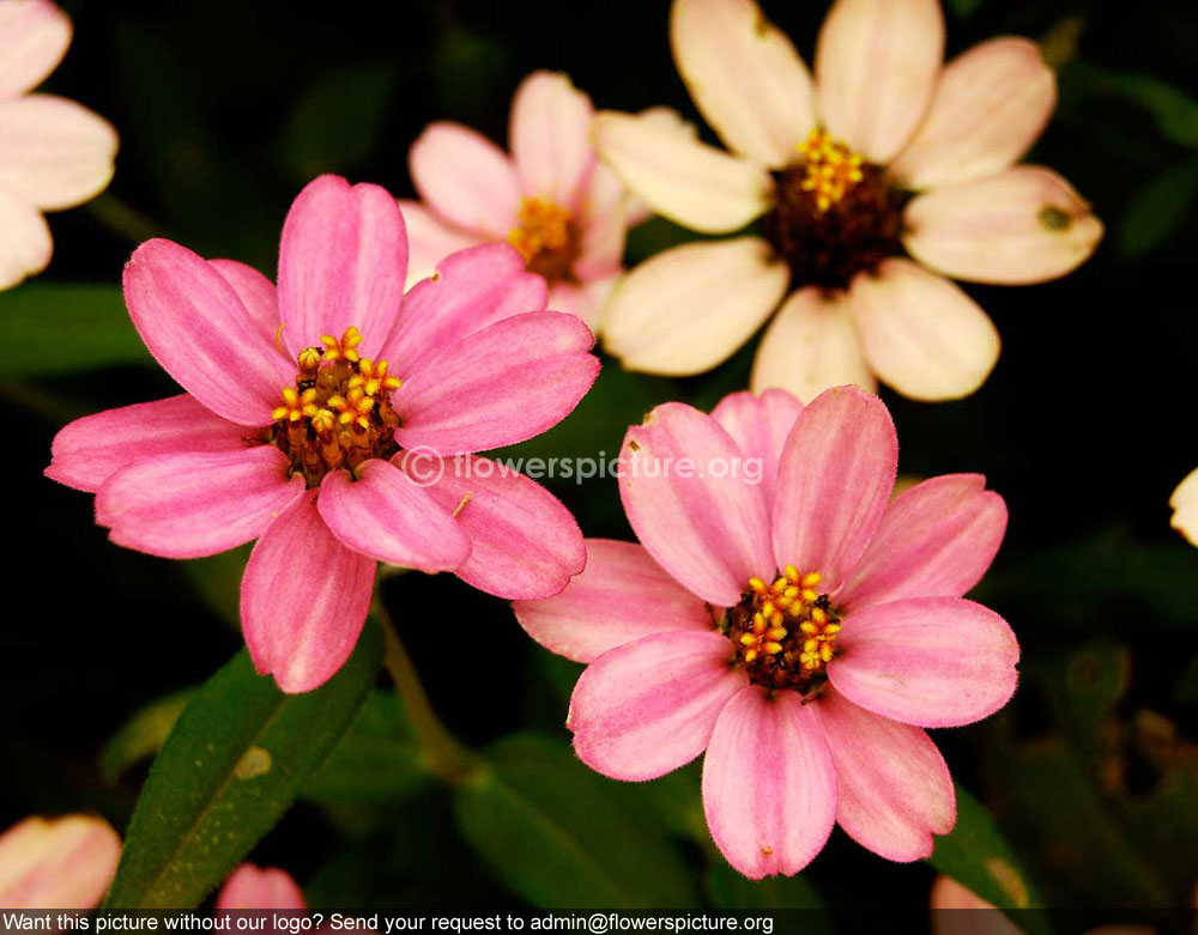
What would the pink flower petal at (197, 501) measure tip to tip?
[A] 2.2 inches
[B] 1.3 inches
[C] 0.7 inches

C

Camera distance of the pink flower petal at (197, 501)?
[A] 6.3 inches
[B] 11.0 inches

A

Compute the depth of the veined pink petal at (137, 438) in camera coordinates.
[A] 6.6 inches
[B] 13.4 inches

A

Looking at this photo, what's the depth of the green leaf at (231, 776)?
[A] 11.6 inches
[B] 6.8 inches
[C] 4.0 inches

B

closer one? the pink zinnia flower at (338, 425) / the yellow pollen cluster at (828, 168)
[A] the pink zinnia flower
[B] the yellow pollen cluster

A

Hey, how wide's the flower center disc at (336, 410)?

0.4 inches.

